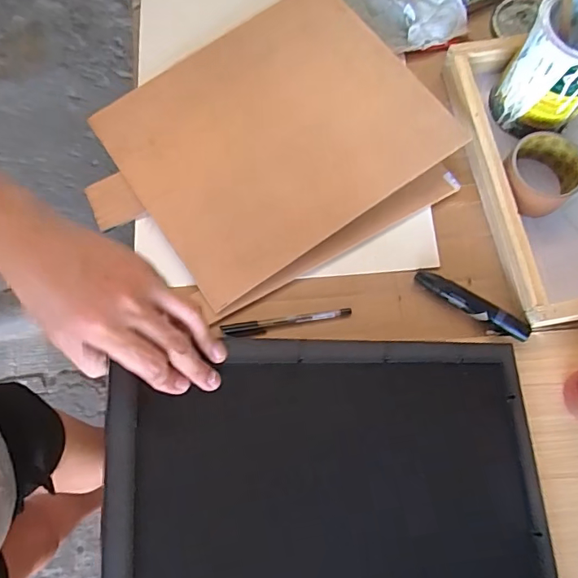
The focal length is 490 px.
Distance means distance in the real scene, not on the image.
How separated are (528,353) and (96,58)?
5.360 feet

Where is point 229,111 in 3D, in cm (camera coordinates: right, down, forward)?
(-6.8, -20.6, 57.0)

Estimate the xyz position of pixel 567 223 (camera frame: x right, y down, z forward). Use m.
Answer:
(0.334, -0.078, 0.578)

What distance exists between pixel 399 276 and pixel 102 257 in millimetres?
339

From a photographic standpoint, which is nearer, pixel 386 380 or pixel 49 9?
pixel 386 380

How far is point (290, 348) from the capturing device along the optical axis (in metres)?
0.403

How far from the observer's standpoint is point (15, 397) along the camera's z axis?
25.54 inches

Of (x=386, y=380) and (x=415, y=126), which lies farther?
(x=415, y=126)

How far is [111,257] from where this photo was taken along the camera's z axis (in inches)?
13.15

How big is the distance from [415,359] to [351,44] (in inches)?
16.38

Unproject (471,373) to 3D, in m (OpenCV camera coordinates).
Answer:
(0.181, 0.083, 0.475)

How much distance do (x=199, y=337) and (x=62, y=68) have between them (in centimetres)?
164.3

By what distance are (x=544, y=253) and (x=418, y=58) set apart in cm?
30.6

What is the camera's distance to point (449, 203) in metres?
0.586

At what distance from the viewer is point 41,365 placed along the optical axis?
1.322 meters

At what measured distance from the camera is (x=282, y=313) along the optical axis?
1.789 ft

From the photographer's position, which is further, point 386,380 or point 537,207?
point 537,207

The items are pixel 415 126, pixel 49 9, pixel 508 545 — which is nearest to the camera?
pixel 508 545

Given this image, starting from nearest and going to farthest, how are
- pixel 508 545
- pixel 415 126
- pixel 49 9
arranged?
pixel 508 545 < pixel 415 126 < pixel 49 9

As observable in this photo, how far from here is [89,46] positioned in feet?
5.359

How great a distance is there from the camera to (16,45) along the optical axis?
1652 millimetres

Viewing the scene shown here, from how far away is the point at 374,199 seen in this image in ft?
1.809

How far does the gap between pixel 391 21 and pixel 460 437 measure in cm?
53.5
